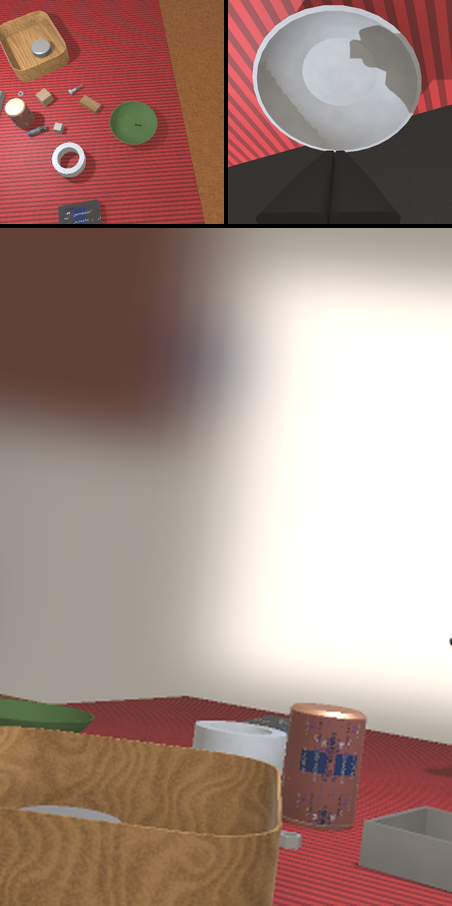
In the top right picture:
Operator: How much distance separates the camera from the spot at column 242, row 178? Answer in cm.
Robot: 66.2 cm
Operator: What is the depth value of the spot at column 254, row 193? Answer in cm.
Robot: 58.9 cm
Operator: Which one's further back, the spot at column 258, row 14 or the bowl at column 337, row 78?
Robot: the bowl at column 337, row 78
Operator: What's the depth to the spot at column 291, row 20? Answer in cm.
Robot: 12.5 cm
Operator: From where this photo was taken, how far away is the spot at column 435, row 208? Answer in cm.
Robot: 36.3 cm
